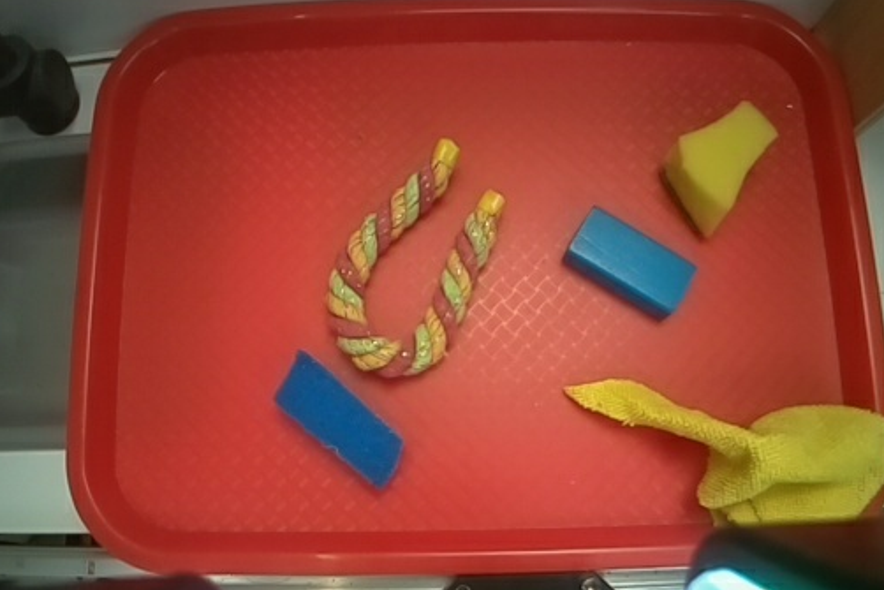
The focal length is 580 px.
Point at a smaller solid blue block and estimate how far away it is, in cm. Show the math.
Position in the image: (629, 263)
Edges: (576, 232), (684, 296)
Apparent size = sqrt((684 - 576)^2 + (296 - 232)^2) = 126 px
True size: about 6.0 cm
Depth = focal length * true size / apparent size = 580 * 6.0 / 126 = 27.6 cm
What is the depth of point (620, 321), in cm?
28.7
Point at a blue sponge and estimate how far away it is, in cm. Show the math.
Position in the image: (338, 418)
Edges: (287, 376), (397, 468)
Apparent size = sqrt((397 - 287)^2 + (468 - 376)^2) = 143 px
True size: about 6.6 cm
Depth = focal length * true size / apparent size = 580 * 6.6 / 143 = 26.8 cm
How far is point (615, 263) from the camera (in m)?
0.280
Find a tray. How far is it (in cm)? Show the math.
Position in the image: (641, 90)
Edges: (79, 295), (875, 278)
Apparent size = sqrt((875 - 79)^2 + (295 - 278)^2) = 796 px
True size: about 39.3 cm
Depth = focal length * true size / apparent size = 580 * 39.3 / 796 = 28.6 cm
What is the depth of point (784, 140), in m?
0.300
